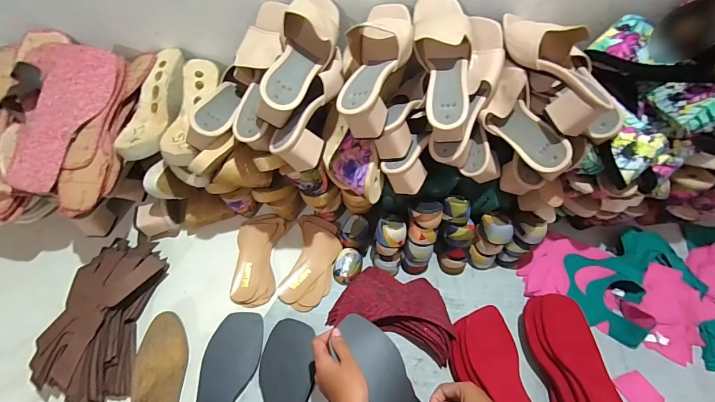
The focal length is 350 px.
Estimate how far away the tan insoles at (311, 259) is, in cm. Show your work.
Edge pixels: (324, 220), (296, 310)
Physical span ≈ 18.3 cm
Apparent span = √((324 − 296)² + (310 − 220)²) = 94 px
Distance from the camera = focal length × physical span / apparent span = 350 × 18.3 / 94 = 68.1 cm
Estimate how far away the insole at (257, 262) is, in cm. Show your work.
Edge pixels: (266, 214), (247, 307)
Physical span ≈ 18.1 cm
Apparent span = √((266 − 247)² + (307 − 214)²) = 95 px
Distance from the camera = focal length × physical span / apparent span = 350 × 18.1 / 95 = 66.7 cm
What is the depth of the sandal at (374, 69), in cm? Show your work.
Edge pixels: (385, 4), (364, 138)
Physical span ≈ 20.3 cm
Apparent span = √((385 − 364)² + (138 − 4)²) = 136 px
Distance from the camera = focal length × physical span / apparent span = 350 × 20.3 / 136 = 52.2 cm
